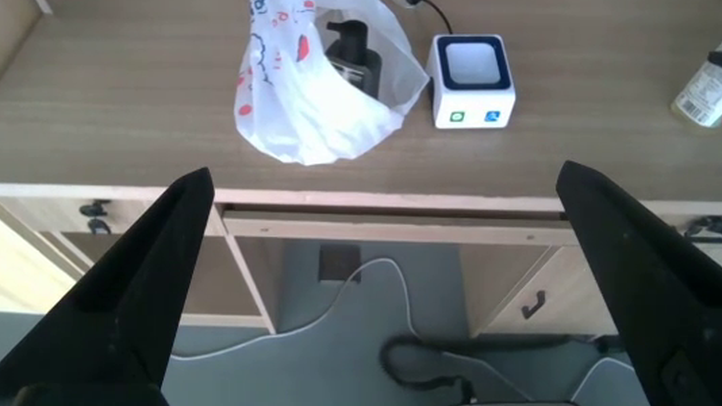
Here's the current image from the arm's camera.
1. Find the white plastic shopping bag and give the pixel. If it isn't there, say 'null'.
x=308, y=96
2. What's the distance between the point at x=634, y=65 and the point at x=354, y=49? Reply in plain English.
The real-world distance between the point at x=634, y=65 and the point at x=354, y=49 is approximately 45.0 cm.
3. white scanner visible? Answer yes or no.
Yes
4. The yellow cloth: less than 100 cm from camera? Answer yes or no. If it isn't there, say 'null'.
null
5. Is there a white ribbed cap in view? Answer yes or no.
No
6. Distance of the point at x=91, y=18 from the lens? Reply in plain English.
The point at x=91, y=18 has a depth from the camera of 66.8 cm.
